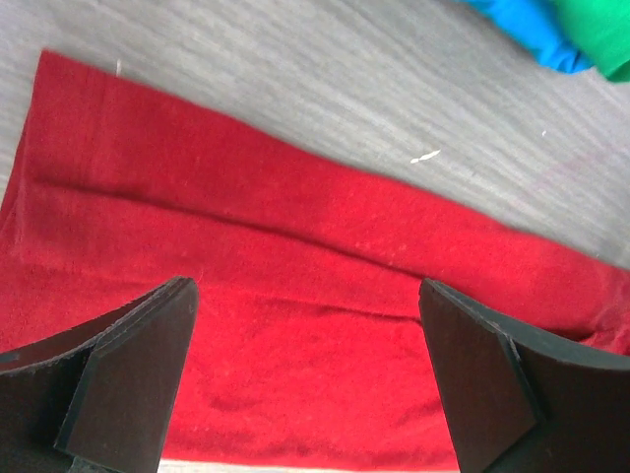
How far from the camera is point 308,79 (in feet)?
0.706

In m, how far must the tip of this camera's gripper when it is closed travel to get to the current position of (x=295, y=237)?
0.087

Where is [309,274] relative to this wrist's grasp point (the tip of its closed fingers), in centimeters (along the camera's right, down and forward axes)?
(-0.1, 0.4, 8.8)

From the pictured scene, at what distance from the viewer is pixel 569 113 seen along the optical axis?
0.984ft

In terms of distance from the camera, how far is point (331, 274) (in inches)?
9.58

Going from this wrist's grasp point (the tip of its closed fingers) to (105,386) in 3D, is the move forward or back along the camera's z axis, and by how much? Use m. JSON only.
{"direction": "back", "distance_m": 0.066}

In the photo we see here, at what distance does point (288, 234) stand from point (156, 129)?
0.300 feet

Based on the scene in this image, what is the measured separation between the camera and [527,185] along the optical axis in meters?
0.304

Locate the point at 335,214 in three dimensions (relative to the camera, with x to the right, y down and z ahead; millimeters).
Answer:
(12, -15, 241)

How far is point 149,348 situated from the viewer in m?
0.105

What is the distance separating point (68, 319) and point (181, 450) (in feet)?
0.373

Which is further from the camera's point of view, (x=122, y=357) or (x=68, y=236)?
(x=68, y=236)

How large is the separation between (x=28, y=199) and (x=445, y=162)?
0.783 feet

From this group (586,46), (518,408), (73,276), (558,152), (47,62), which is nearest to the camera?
(518,408)

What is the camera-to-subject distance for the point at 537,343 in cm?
8.2

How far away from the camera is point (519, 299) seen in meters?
0.328

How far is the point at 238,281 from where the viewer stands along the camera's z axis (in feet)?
0.720

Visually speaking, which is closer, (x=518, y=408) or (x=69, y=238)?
(x=518, y=408)

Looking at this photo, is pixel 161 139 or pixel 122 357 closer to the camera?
pixel 122 357

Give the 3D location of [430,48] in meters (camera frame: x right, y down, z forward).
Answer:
(0.071, -0.118, 0.239)

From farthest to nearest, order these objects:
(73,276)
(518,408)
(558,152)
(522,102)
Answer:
(558,152) > (522,102) > (73,276) > (518,408)

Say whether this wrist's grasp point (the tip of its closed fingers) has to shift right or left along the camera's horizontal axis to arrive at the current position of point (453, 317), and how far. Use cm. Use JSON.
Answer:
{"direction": "right", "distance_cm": 4.4}

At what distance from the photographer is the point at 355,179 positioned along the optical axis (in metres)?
0.239

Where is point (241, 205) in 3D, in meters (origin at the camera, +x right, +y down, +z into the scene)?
(-0.041, -0.018, 0.215)

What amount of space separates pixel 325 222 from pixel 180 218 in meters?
0.086

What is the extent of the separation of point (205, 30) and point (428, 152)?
0.155 meters

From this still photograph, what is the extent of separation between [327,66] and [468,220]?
0.493 ft
